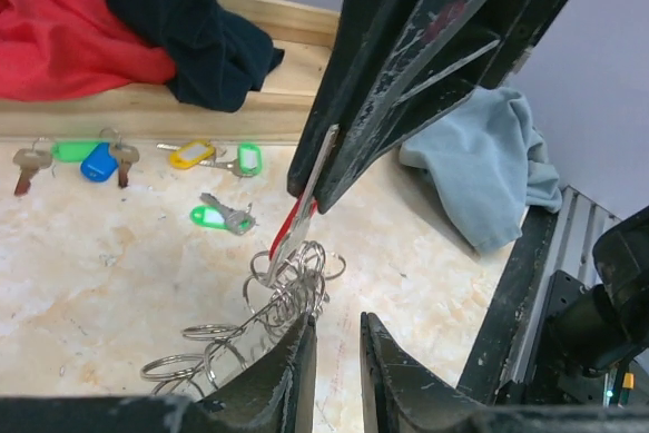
- Does the grey-blue cloth at pixel (482,155) come before or after the image centre in a left-to-right scan?
= after
- Would the grey-blue cloth at pixel (482,155) have to move leftward in the picture to reach its centre?
= yes
- If only the right half of the picture were blacked out, would the key at pixel (32,160) be mostly blacked out too?
= no
